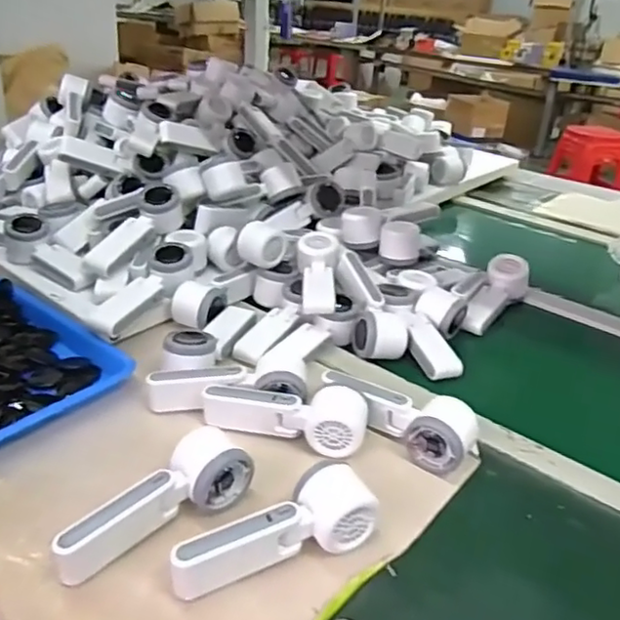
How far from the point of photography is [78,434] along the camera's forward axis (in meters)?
0.645

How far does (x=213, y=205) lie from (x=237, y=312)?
0.215m

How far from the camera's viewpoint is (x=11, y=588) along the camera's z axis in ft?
1.591

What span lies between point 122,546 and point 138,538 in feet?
0.044

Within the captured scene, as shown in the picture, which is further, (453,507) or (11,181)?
(11,181)

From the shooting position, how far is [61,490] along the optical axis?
22.82 inches

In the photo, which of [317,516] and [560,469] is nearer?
[317,516]

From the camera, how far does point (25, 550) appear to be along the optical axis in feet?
1.703

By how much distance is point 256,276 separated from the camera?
2.933 feet

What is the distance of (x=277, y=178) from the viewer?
3.270ft

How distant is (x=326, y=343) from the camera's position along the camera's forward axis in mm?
771

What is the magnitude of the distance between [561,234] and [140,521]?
3.516 feet

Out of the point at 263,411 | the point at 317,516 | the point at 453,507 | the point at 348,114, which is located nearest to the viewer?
the point at 317,516

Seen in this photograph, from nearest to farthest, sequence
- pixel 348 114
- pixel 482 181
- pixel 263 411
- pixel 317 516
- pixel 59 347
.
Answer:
pixel 317 516 < pixel 263 411 < pixel 59 347 < pixel 348 114 < pixel 482 181

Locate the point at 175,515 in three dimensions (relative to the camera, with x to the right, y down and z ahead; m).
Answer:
(-0.115, 0.174, 0.542)

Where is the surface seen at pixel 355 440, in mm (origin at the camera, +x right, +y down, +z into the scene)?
(45, 126, 611)

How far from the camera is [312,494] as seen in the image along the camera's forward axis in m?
0.519

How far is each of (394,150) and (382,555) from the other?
90.7 cm

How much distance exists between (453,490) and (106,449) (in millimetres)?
340

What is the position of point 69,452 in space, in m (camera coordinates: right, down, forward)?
(-0.236, 0.139, 0.623)

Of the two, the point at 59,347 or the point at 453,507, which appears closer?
the point at 453,507

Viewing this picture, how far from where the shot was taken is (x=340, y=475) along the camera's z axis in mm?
523

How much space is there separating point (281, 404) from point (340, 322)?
188 mm
